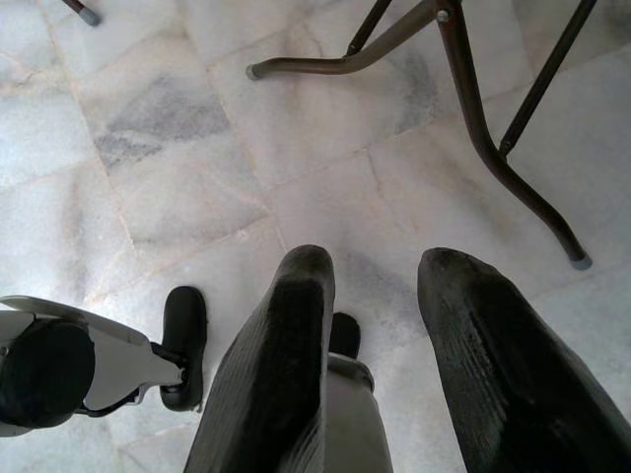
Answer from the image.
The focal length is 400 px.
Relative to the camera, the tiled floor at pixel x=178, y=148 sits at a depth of 0.734 m.
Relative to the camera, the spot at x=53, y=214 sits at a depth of 0.742 m.
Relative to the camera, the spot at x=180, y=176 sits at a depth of 0.722 m.
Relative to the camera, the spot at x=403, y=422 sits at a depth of 0.619 m.
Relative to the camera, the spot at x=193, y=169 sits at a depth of 0.722 m.
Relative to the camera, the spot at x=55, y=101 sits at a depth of 0.789 m.
